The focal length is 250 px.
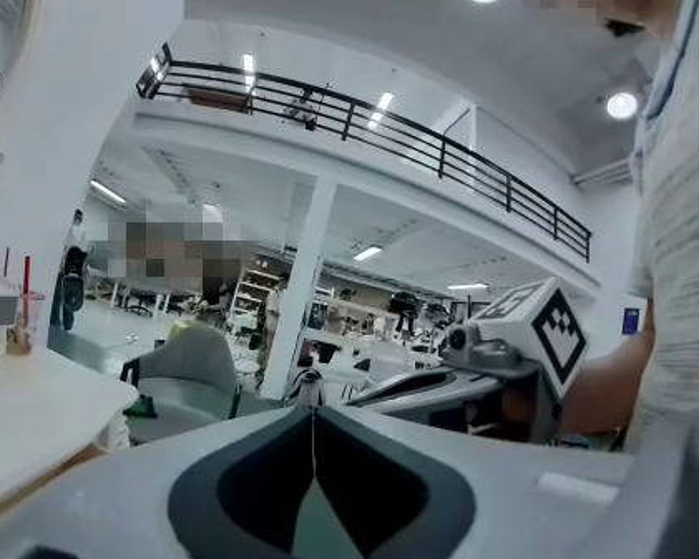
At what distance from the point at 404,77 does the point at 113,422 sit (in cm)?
510.6

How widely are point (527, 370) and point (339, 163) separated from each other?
9.367ft

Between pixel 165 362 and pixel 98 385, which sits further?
pixel 165 362

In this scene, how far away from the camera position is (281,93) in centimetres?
274.5

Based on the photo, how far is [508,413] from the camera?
5.97 inches

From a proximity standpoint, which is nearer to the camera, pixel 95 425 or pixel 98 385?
pixel 95 425

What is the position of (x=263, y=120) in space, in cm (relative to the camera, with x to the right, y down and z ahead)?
(-90.3, -177.7, 239.5)

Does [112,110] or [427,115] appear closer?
[112,110]

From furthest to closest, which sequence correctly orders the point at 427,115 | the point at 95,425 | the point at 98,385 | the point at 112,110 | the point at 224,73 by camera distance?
the point at 427,115 → the point at 224,73 → the point at 112,110 → the point at 98,385 → the point at 95,425

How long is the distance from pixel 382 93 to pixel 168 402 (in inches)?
192.39

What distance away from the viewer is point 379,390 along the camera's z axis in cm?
17.8

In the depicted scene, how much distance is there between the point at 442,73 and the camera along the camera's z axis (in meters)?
3.30

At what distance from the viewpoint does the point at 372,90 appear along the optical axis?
3.68 metres

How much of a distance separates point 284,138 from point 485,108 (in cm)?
360.3

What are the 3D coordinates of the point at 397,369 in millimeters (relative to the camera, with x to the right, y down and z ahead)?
(494, 892, 2436)

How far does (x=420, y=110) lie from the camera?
3933 mm

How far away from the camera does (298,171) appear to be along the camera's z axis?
257.9cm

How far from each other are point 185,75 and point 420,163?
334.4cm

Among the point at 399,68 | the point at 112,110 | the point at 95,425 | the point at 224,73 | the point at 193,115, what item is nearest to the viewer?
the point at 95,425

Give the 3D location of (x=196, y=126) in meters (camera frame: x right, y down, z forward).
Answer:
(-1.636, -1.727, 2.218)

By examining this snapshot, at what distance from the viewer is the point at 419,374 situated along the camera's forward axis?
0.645ft

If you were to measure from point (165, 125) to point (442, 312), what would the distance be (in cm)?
397.9

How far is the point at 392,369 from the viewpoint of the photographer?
7.891ft
